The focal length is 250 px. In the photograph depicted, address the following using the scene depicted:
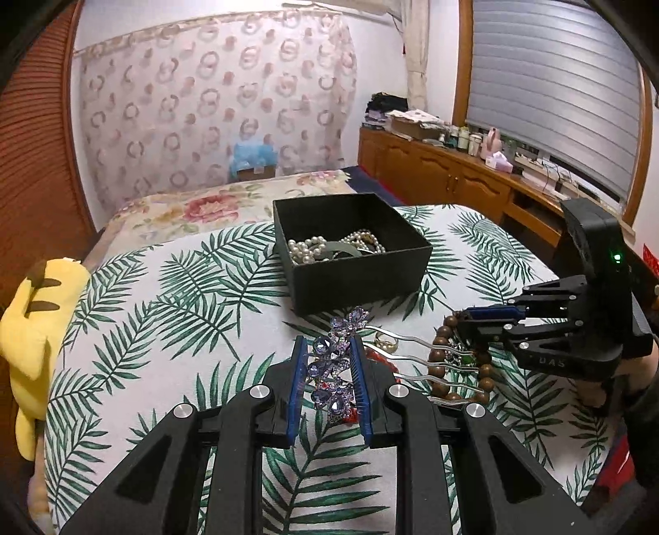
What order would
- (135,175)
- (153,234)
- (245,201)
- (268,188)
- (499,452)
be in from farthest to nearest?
(135,175) > (268,188) > (245,201) > (153,234) > (499,452)

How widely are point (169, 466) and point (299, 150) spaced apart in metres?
2.22

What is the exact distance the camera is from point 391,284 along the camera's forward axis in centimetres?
22.8

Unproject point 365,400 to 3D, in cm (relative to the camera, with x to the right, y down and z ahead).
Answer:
(1.2, 4.1, 7.8)

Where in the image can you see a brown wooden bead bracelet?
(440, 354)

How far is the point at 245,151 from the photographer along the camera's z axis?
69.15 inches

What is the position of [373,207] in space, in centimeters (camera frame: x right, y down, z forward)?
(5.5, -9.0, 30.2)

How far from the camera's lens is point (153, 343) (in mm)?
181

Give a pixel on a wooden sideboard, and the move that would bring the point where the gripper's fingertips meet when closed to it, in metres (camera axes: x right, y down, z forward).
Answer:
(445, 172), offset (0.726, -0.710, 1.237)

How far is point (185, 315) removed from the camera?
0.692ft

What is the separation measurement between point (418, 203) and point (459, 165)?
0.45 metres

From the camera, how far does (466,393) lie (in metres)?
0.16

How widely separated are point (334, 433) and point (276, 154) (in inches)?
83.86

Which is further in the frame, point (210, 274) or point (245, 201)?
point (245, 201)

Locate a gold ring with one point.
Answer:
[386,344]

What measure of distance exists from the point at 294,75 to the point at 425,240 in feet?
6.83

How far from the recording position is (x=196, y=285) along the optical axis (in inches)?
9.53

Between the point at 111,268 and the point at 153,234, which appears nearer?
the point at 111,268

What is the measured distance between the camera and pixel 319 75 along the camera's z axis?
156.5 cm

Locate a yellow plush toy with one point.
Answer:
(37, 341)

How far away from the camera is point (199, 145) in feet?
5.19

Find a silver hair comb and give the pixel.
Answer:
(333, 366)

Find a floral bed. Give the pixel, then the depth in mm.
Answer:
[213, 209], 1027 mm
